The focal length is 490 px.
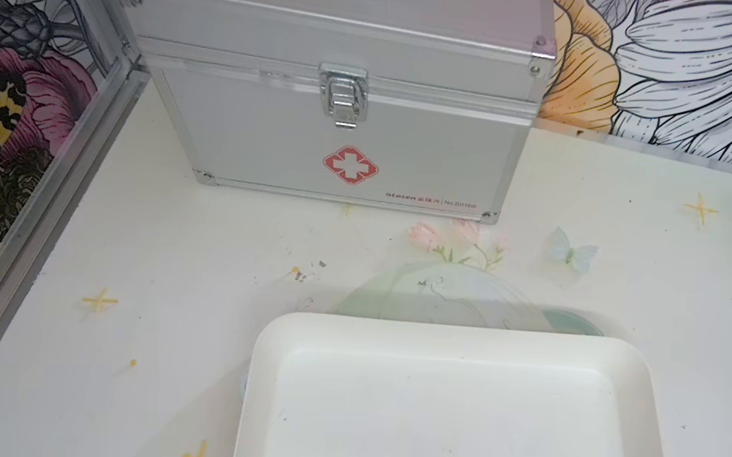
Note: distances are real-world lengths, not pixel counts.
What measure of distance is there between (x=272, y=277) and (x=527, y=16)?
0.803 ft

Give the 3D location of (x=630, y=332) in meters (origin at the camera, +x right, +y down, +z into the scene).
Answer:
(0.210, 0.077, 0.357)

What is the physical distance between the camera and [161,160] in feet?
1.474

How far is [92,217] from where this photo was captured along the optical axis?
42.0 cm

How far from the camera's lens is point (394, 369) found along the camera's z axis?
34.5cm

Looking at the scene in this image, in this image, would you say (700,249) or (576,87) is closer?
(700,249)

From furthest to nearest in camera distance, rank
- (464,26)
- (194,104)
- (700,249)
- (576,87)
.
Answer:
(576,87), (700,249), (194,104), (464,26)

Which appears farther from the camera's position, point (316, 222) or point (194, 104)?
point (316, 222)

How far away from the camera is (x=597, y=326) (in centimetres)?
36.0

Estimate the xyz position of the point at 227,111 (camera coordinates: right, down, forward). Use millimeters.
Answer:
(-89, -71, 365)

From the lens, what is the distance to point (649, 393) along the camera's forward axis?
29.5cm

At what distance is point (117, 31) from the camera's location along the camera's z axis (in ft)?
1.785

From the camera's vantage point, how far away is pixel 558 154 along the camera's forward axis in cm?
45.3

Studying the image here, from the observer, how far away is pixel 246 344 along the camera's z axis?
1.185ft

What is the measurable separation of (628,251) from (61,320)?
436 mm

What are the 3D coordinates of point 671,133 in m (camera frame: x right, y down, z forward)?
(0.311, -0.091, 0.470)

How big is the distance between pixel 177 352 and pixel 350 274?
130mm

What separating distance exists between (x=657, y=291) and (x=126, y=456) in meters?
0.405

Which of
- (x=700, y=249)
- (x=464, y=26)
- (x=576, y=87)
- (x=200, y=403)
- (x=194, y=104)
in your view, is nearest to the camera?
(x=464, y=26)

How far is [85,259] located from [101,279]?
0.020 m

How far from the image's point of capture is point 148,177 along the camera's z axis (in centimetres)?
44.1

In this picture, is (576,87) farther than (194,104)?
Yes

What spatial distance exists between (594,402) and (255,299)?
0.260 meters
